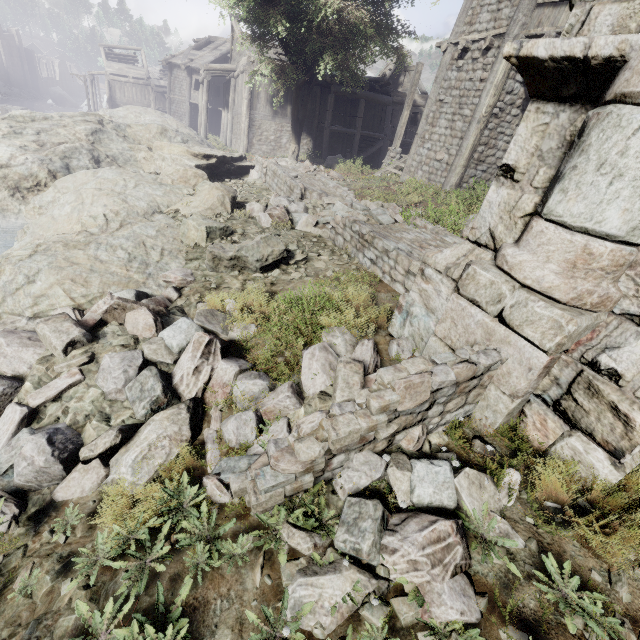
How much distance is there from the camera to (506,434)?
8.98ft

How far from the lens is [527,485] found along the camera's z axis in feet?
7.97

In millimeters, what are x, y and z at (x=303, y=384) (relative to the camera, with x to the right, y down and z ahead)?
(-161, 628, 3113)

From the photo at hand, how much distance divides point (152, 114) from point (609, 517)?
28.7 meters

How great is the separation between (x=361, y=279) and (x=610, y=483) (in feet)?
11.8

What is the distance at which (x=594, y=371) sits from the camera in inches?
88.9

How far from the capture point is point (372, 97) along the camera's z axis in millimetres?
21844

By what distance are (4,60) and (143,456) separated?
288ft

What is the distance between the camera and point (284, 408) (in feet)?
9.38

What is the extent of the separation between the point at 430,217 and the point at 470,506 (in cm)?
578

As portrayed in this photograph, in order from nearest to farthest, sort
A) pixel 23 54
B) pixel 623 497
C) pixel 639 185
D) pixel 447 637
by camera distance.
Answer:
pixel 447 637 < pixel 639 185 < pixel 623 497 < pixel 23 54

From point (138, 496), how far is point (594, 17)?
16.0ft

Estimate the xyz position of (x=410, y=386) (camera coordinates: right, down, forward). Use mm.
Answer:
(618, 454, 2186)

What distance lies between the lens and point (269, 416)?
9.52ft

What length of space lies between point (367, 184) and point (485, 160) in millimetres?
4216

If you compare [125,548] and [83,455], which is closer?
[125,548]

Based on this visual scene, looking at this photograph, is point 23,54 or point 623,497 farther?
point 23,54

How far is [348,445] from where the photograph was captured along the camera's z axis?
7.36 ft

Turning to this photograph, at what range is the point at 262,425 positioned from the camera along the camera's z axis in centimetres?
282

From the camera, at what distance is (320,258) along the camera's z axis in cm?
569

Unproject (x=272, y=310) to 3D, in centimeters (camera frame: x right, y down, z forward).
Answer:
(-63, -13, 422)

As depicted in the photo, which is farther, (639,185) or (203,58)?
(203,58)

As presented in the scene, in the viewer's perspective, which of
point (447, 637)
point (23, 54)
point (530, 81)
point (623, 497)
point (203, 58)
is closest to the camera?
point (447, 637)
